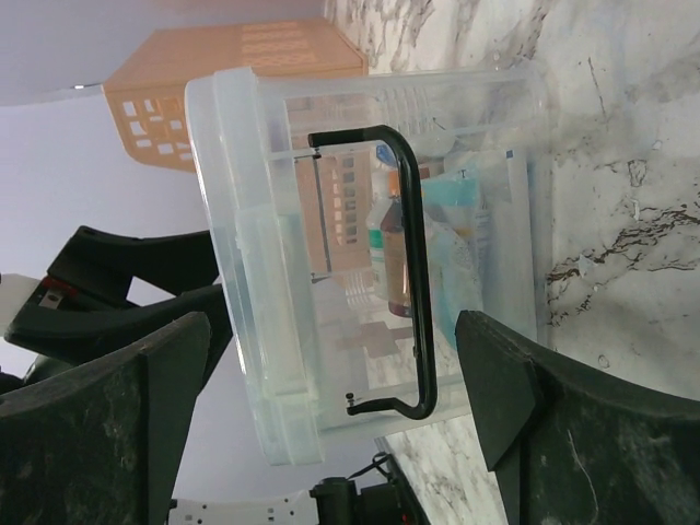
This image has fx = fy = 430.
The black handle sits 2.1 in from the gripper's fingertips.
